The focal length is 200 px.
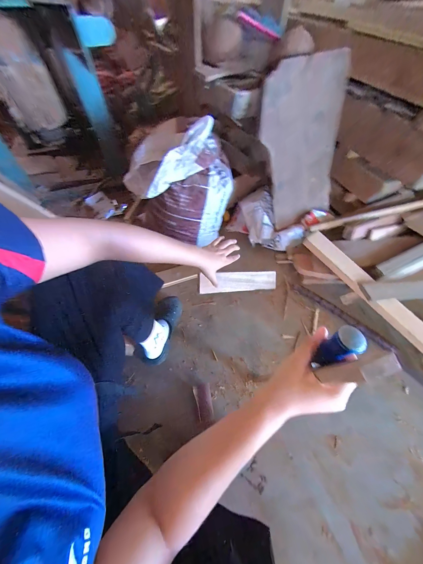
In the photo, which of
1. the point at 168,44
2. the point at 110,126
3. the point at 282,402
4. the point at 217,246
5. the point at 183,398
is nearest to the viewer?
the point at 282,402

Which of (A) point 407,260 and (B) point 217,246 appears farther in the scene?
(A) point 407,260

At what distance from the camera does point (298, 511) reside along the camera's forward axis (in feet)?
1.714

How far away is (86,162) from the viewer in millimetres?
1107

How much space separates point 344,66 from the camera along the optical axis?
61.4cm

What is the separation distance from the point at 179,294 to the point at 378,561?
0.870 m

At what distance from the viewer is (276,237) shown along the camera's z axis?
91.2 centimetres

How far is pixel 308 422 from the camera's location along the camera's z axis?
0.635 meters

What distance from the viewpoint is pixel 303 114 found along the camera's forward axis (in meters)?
0.682

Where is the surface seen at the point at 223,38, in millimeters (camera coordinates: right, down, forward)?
(40, -831, 700)

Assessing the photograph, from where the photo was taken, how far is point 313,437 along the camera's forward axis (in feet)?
1.994

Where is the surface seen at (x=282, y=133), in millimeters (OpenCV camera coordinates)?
(247, -518, 714)

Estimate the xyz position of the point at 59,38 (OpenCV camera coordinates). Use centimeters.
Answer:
(-51.1, -81.9, 68.8)

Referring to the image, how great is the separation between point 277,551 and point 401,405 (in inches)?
20.60

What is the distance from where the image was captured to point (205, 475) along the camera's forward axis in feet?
0.860

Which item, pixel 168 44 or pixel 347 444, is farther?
pixel 168 44

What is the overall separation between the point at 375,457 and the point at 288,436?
0.728 ft

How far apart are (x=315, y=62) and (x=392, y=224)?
0.661 metres

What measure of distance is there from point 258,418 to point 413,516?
651 mm

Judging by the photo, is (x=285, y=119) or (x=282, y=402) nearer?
(x=282, y=402)

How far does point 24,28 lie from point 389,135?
1424 millimetres

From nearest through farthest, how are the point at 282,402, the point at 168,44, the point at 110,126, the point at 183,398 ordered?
the point at 282,402 < the point at 183,398 < the point at 168,44 < the point at 110,126

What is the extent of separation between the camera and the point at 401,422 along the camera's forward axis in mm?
607
